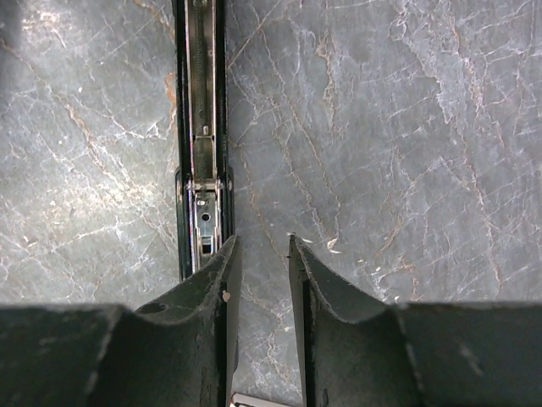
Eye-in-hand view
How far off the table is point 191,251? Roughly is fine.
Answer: 2 cm.
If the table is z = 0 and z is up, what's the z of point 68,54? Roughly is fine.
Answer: 0 cm.
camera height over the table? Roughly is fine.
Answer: 19 cm.
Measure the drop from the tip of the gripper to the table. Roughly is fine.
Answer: 5 cm.
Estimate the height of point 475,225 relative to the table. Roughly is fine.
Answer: 0 cm.
